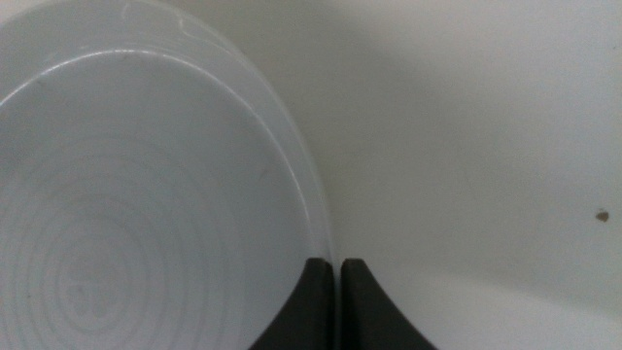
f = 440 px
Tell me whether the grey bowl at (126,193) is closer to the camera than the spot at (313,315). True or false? false
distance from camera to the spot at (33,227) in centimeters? 16.5 centimetres
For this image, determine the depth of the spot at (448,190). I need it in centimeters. 13.7 centimetres
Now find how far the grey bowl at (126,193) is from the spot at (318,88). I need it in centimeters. 7.8 centimetres
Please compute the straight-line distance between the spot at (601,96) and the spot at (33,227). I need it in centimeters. 19.6 centimetres
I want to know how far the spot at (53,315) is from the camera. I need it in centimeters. 16.1 centimetres
